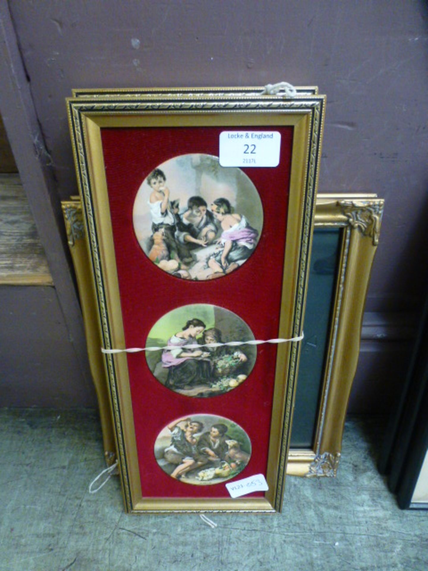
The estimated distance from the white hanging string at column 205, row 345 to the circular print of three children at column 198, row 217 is 12 cm.
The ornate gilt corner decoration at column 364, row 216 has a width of 3 cm.
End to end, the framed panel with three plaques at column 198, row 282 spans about 37 cm.
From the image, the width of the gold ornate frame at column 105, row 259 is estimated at 20 cm.
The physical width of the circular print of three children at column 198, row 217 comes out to 10 cm.
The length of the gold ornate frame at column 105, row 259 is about 35 cm.
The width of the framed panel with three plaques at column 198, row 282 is 19 cm.
